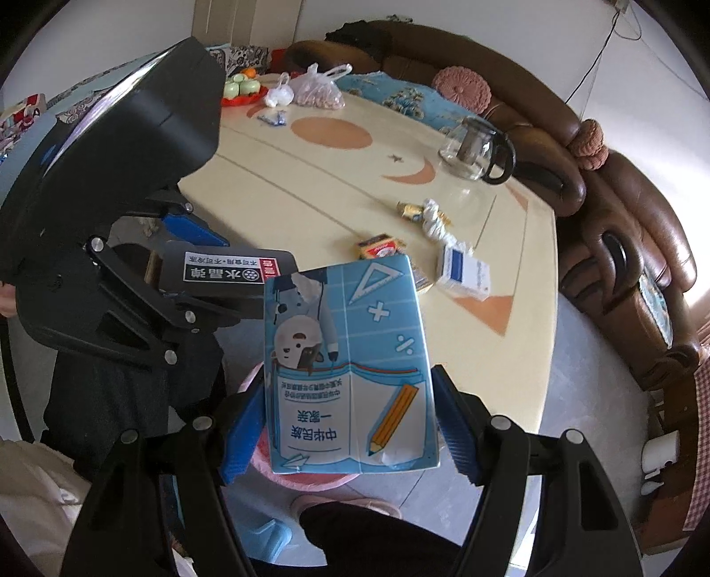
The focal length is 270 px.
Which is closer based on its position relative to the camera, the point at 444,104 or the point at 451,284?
the point at 451,284

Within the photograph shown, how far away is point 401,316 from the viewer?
95 mm

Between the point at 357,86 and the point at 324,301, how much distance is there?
5.026ft

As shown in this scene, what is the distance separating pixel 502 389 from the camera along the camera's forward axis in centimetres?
31.3

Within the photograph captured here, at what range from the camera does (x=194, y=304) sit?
0.14 meters

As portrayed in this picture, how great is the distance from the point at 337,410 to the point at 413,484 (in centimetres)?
73.4

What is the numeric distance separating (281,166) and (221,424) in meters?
0.49

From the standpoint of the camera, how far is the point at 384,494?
23.23 inches

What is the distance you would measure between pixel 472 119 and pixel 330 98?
420 millimetres

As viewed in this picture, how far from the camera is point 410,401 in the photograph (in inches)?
3.34

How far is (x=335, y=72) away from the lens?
1.893ft

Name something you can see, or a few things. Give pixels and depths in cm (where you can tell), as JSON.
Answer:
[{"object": "bin", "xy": [306, 477]}, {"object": "blue carton", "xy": [351, 369], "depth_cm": 9.2}, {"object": "glass teapot", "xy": [477, 149]}, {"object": "black box", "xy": [226, 272], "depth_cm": 16.7}]

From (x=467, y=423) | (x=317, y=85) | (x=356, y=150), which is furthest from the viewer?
(x=317, y=85)

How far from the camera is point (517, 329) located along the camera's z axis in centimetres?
37.3

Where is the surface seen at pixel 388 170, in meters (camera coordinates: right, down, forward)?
(0.079, -0.272, 0.527)

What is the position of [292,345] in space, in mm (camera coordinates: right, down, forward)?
(-22, 17, 100)

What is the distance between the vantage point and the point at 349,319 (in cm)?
9.8

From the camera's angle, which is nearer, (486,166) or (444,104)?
(486,166)
